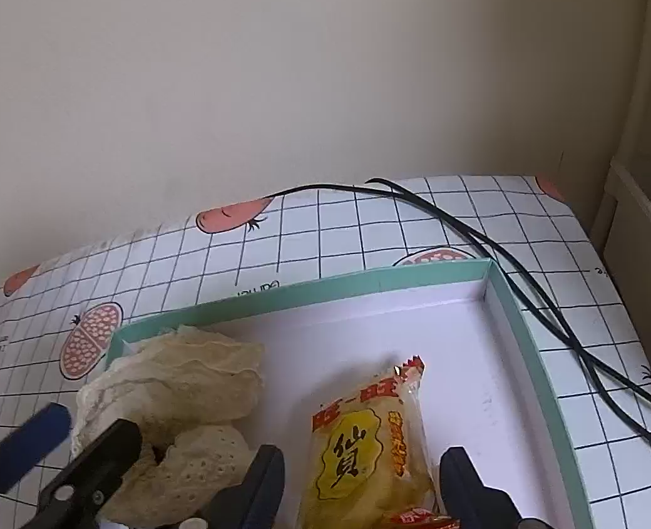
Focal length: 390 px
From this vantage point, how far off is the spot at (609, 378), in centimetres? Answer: approx. 16.6 centimetres
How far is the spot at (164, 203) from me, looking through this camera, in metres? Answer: approx. 0.378 metres
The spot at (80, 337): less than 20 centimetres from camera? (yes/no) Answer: no
